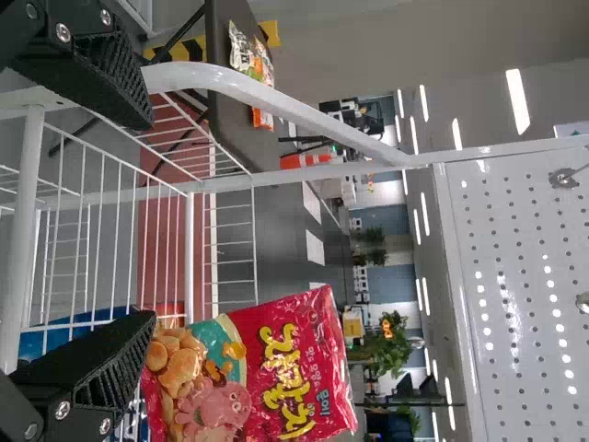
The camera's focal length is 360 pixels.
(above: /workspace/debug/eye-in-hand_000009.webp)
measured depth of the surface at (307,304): 16.8 inches.
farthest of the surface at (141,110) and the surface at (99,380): The surface at (141,110).
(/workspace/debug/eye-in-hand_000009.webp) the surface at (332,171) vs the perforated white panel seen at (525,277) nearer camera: The perforated white panel seen at (525,277).
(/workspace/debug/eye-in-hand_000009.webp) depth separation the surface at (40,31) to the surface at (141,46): 74.0 inches.
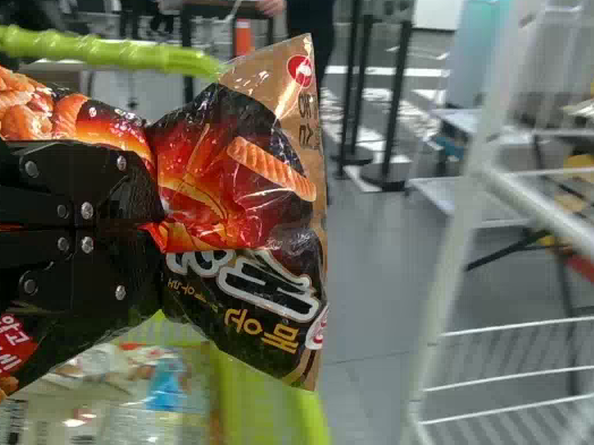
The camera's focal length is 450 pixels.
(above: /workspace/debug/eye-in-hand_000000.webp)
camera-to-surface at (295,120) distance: 7.2 inches.
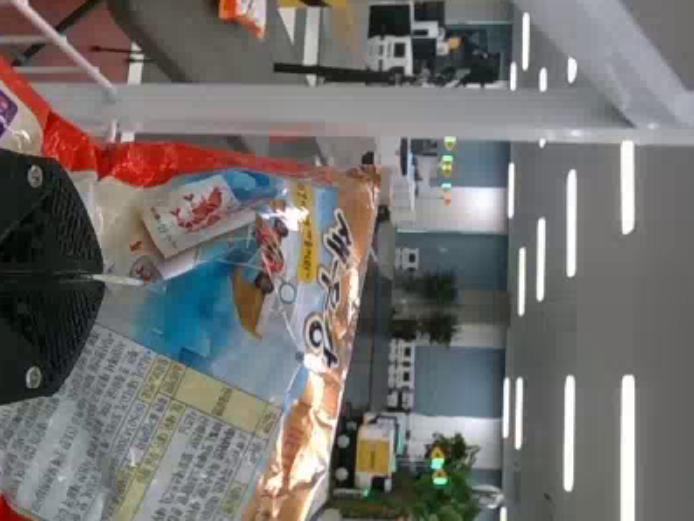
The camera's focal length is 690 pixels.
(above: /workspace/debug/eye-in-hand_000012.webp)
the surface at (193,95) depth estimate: 11.0 inches.
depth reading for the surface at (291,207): 7.4 inches.
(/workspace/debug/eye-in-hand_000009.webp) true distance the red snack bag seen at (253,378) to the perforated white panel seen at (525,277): 12.7 inches.
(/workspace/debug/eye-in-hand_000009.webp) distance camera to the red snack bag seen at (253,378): 15.6 inches.
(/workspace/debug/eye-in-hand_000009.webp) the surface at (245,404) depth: 15.3 inches.
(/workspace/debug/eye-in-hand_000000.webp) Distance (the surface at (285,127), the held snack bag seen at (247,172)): 1.0 inches.
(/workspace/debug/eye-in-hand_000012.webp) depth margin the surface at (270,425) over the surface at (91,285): 1.0 inches.
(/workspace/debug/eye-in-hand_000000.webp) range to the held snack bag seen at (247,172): 6.9 inches.
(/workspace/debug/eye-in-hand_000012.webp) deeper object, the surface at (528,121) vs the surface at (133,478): The surface at (528,121).
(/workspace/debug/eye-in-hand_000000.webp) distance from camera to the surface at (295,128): 7.1 inches.
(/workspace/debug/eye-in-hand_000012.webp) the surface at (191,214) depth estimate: 7.2 inches.
